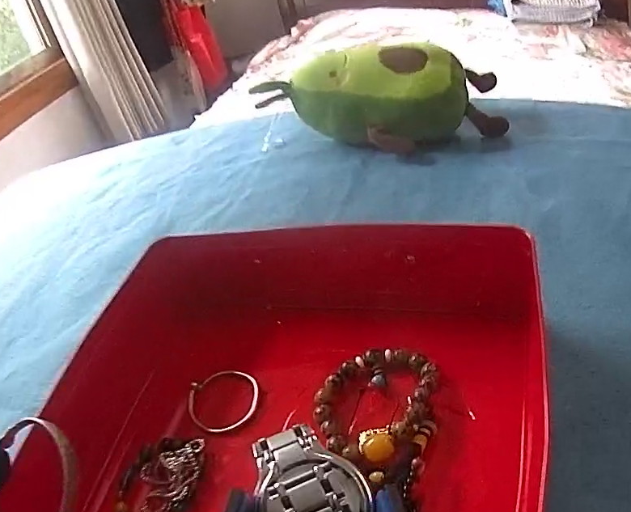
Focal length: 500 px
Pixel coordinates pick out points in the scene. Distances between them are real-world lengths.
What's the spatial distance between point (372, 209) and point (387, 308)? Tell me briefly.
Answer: Straight line: 12.3 centimetres.
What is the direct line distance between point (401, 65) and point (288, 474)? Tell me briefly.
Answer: roughly 43.7 centimetres
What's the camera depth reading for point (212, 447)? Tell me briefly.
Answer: Approximately 26.3 centimetres.
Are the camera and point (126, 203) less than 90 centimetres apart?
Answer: Yes.
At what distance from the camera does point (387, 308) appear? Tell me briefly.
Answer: The camera is 31.6 centimetres from point (387, 308).
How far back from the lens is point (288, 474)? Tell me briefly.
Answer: Its depth is about 10.6 centimetres.
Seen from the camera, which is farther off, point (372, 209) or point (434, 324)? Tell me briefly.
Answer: Point (372, 209), by depth.
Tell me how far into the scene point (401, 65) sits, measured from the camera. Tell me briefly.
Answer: Around 46.0 centimetres.
